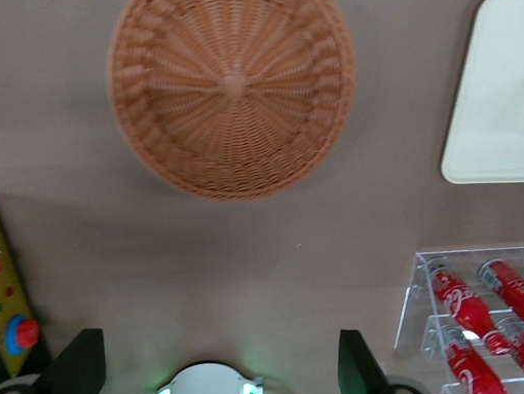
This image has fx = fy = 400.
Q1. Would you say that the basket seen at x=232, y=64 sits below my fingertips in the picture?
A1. No.

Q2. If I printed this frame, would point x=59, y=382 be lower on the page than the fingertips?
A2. Yes.

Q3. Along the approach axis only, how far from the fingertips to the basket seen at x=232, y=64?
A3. I'd say 37.3 centimeters.

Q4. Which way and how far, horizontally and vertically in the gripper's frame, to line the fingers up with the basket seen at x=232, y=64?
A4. Shift 1.3 centimeters to the left and 17.5 centimeters up.

